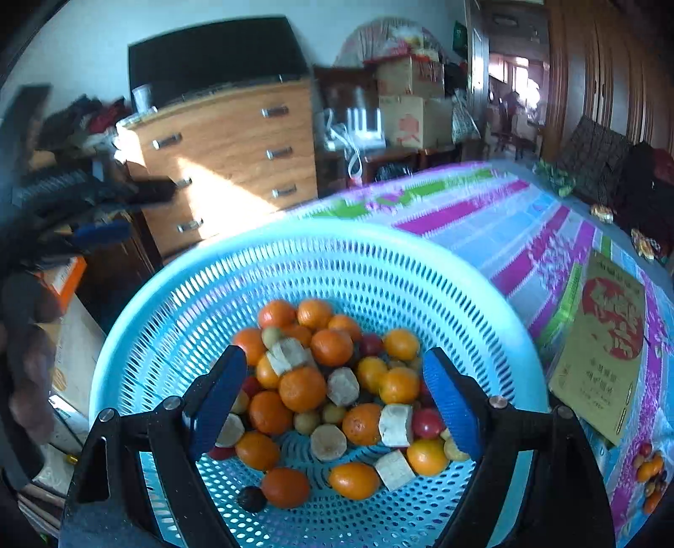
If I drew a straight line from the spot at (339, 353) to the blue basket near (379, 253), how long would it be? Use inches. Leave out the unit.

4.5

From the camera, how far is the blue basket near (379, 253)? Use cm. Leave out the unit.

27.3

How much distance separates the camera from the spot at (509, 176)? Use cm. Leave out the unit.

77.1

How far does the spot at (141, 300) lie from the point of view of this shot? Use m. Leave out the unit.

0.192

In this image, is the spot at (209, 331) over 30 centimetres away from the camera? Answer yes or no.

no

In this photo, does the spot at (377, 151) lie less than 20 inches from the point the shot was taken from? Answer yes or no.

no

